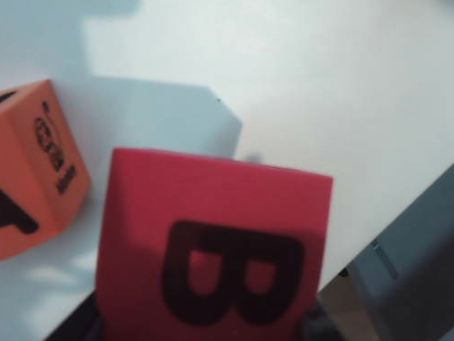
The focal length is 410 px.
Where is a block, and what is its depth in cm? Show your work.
Pixel: (211, 255)
Opposite edges: (99, 245), (319, 275)
Span in the image = √((319 - 99)² + (275 - 245)²) = 222 px
True span ≈ 5.0 cm
Distance = focal length · true span / span in the image = 410 · 5.0 / 222 = 9.2 cm
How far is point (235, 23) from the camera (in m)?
0.183
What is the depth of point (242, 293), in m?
0.094
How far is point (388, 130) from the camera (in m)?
0.213
